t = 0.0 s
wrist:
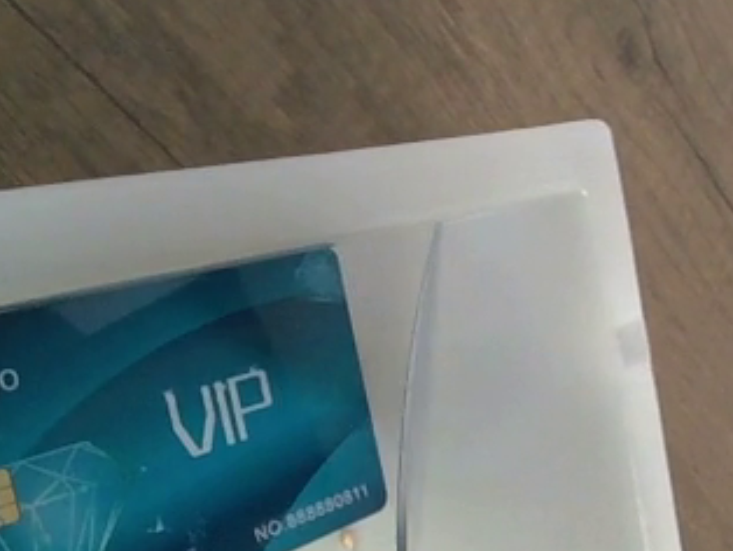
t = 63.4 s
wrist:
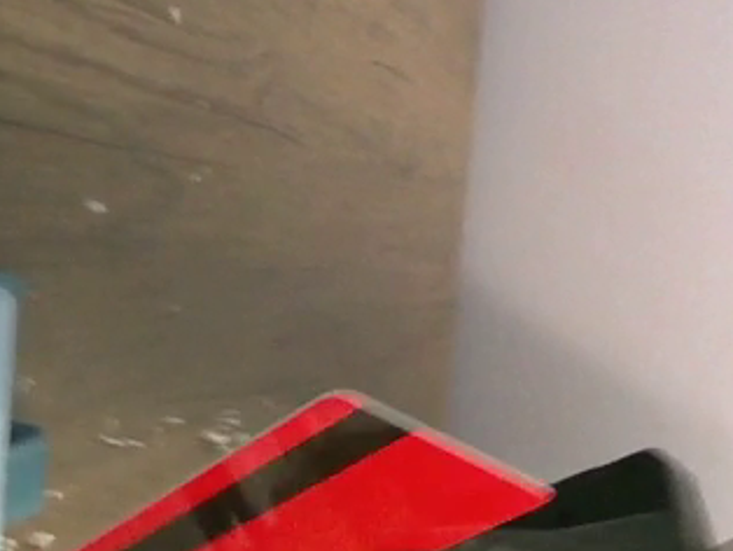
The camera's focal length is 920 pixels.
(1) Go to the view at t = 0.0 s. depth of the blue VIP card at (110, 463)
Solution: Approx. 14.6 cm.
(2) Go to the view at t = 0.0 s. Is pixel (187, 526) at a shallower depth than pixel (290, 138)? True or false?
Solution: True.
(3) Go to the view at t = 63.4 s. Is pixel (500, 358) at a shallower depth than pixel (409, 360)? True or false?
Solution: False.
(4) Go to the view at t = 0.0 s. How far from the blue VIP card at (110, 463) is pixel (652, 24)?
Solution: Approx. 22.6 cm.
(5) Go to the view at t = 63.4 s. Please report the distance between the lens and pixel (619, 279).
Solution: Approx. 74.4 cm.
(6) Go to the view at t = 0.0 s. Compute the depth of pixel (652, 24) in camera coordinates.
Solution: Approx. 29.3 cm.
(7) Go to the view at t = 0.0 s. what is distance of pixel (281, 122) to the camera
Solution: Approx. 20.0 cm.
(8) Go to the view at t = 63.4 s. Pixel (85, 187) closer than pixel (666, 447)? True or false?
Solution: True.
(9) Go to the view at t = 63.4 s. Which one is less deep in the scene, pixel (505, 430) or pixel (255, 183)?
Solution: Pixel (255, 183).
